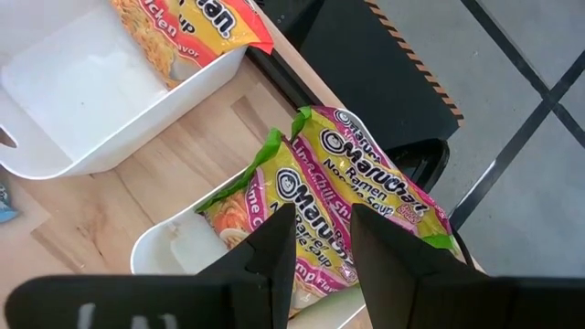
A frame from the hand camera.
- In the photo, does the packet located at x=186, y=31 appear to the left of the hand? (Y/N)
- Y
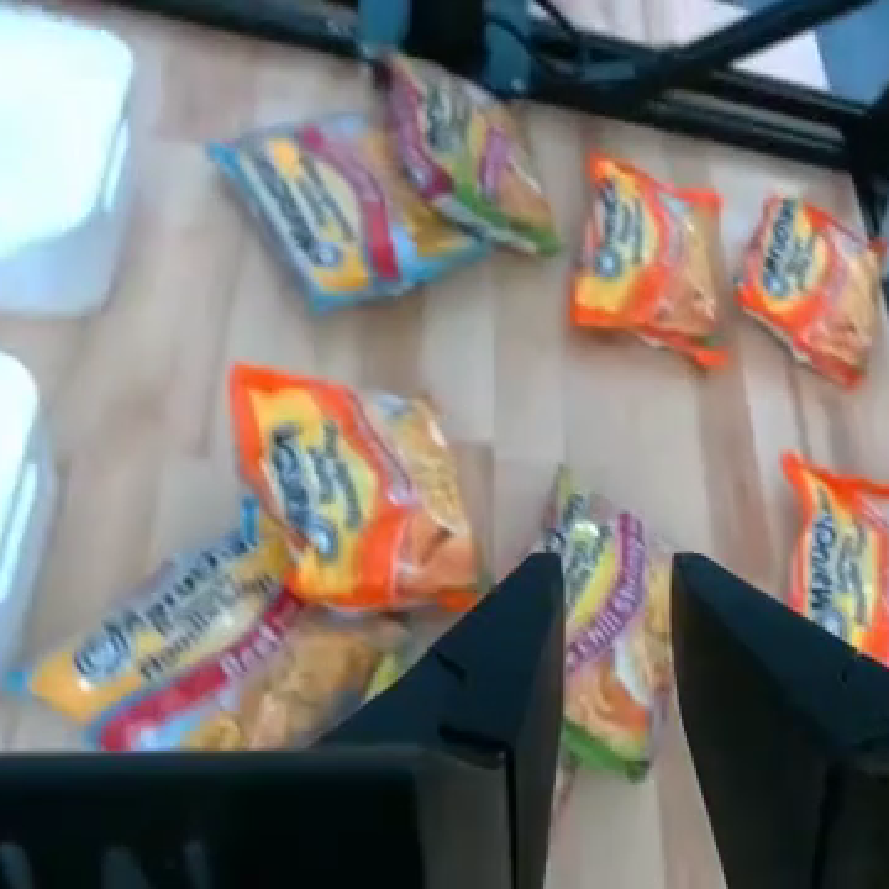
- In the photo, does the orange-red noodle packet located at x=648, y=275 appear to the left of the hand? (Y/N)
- N
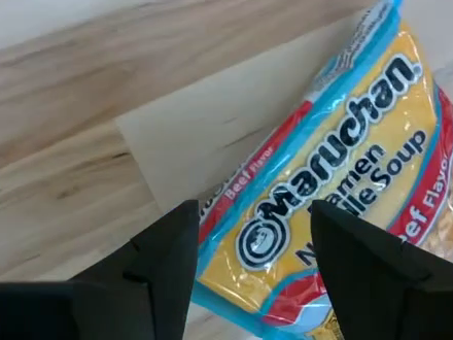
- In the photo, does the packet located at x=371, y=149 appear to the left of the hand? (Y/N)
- N
